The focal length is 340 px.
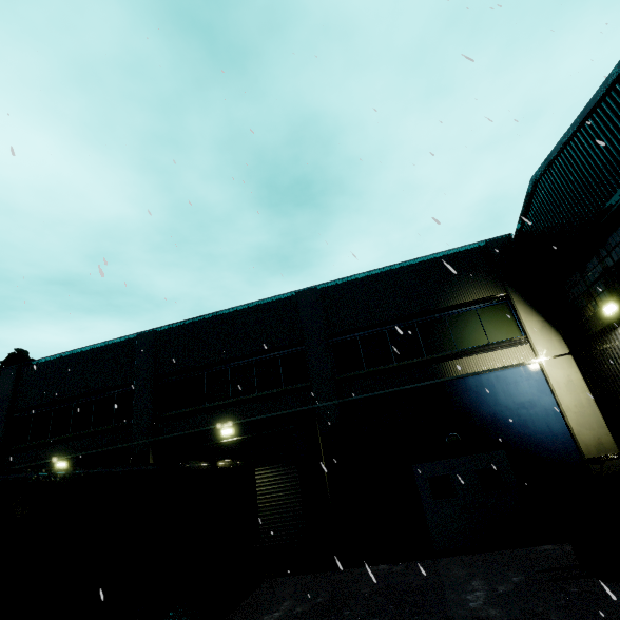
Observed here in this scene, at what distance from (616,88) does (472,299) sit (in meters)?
7.09

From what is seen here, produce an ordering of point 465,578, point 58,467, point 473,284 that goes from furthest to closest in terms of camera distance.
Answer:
point 473,284, point 465,578, point 58,467

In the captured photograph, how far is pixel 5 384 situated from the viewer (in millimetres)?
16859

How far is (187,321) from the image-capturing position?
51.3 ft

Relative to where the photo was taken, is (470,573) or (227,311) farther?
(227,311)

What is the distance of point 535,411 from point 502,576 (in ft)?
17.1

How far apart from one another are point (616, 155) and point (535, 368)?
6.71m

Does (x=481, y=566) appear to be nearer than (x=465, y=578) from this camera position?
No

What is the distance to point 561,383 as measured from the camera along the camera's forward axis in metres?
11.1

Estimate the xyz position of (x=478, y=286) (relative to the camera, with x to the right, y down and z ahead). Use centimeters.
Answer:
(654, -92, 1321)

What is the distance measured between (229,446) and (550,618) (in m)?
10.7

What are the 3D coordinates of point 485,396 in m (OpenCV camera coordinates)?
(6.07, 3.01, 11.67)

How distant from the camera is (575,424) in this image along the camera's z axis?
10.6 m

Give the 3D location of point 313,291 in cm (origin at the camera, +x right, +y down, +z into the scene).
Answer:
(15, -79, 1464)

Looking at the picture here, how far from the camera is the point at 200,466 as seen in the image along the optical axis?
29.5 feet

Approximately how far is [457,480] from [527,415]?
3.16m

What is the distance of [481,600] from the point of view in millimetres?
6945

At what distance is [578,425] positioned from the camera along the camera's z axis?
10545 millimetres

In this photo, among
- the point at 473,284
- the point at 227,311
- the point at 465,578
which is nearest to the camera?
the point at 465,578

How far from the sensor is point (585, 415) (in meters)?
10.6

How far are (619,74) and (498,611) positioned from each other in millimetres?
11283

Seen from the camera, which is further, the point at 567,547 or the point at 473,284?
the point at 473,284

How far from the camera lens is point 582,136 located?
892 centimetres
